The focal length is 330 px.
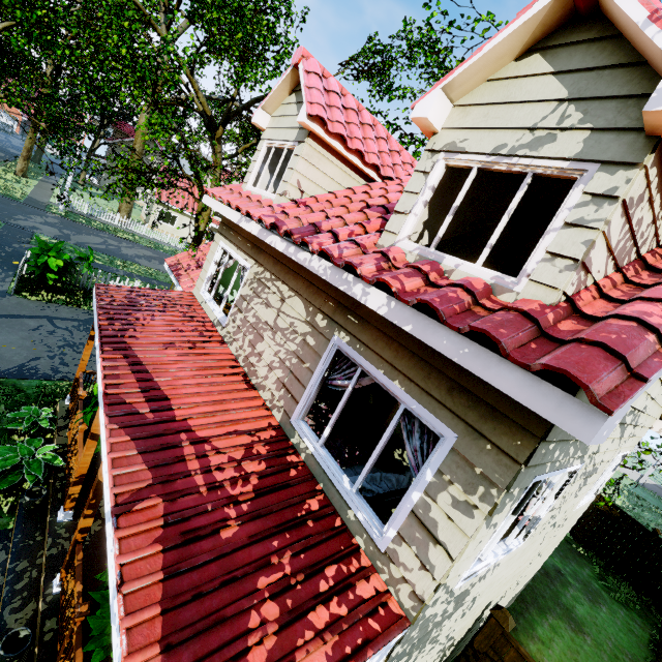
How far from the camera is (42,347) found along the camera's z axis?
10156 millimetres

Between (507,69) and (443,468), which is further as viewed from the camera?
(507,69)

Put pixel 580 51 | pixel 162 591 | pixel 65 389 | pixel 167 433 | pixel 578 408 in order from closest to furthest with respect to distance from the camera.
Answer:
1. pixel 578 408
2. pixel 162 591
3. pixel 580 51
4. pixel 167 433
5. pixel 65 389

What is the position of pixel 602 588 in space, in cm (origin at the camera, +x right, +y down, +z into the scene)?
(1005, 951, 1225)

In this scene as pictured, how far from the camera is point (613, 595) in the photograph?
12008 mm

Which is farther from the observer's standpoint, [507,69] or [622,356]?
[507,69]

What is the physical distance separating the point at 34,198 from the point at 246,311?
31131 mm

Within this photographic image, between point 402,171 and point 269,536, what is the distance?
7470mm

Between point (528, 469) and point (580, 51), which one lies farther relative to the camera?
point (580, 51)

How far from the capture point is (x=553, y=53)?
3.00 m

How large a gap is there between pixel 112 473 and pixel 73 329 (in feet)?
36.0

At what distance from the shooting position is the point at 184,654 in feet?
7.48

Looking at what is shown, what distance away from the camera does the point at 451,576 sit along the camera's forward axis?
284 cm

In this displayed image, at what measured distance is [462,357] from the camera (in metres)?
2.52

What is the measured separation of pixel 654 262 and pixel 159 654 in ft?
17.2

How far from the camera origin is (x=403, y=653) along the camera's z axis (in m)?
3.29

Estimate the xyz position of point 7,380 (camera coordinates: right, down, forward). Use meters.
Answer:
(-8.23, 1.25, 8.43)

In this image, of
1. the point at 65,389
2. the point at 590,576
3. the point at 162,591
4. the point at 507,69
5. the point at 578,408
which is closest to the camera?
the point at 578,408

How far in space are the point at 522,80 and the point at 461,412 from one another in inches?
126

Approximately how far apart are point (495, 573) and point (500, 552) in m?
0.73

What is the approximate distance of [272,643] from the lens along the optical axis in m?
2.47

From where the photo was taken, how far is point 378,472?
14.9 feet

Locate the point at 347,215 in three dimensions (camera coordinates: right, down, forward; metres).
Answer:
(0.25, -1.76, 5.06)
